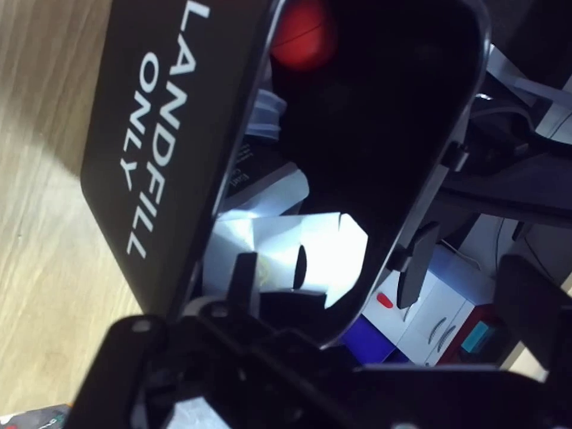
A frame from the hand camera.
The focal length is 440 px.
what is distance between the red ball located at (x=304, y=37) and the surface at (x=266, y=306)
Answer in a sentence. I'd say 0.155 m.
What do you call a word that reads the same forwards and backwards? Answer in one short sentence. It is called a palindrome.
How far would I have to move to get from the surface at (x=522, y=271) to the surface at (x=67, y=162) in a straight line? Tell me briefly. approx 0.258 m
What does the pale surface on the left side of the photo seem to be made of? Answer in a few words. Light-colored wood
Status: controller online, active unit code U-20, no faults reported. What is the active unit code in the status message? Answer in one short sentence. The active unit code is U-20.
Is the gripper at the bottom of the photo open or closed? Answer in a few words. It looks open
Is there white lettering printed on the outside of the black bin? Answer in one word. Yes
